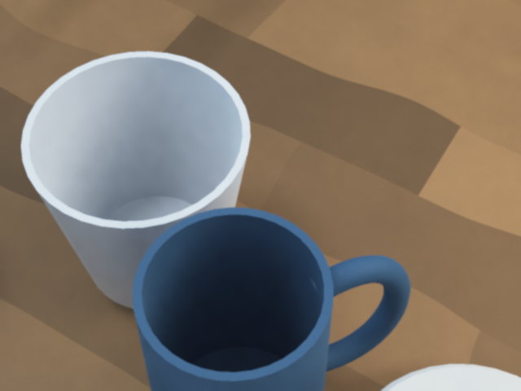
Which has more distance from the camera: the surface at (282,389) or the surface at (43,353)? Tell me briefly.
=> Probably the surface at (43,353).
Estimate depth: the mug @ (251,305). Answer in a sentence.
=> It's 395 millimeters away.
Compared with the surface at (433,9), is the cup @ (133,155) closer to the camera? (yes/no)
=> yes
If you measured from the camera, would the surface at (151,133) or the surface at (227,261) be closer? Answer in a sentence.
=> The nearer one is the surface at (227,261).
depth from camera for the surface at (120,213)
Tell me briefly.
=> Somewhere near 465 millimeters.
